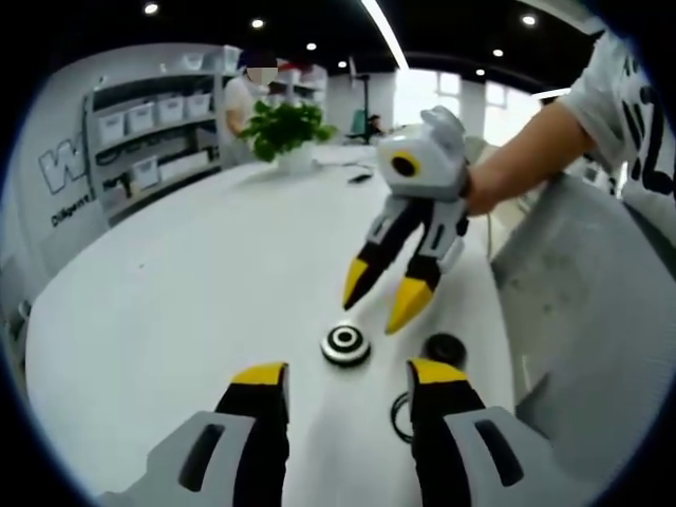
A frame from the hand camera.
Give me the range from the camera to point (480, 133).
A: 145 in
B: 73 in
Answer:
A
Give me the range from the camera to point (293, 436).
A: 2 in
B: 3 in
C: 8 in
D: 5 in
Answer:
D
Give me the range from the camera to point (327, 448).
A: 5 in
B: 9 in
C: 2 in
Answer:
A
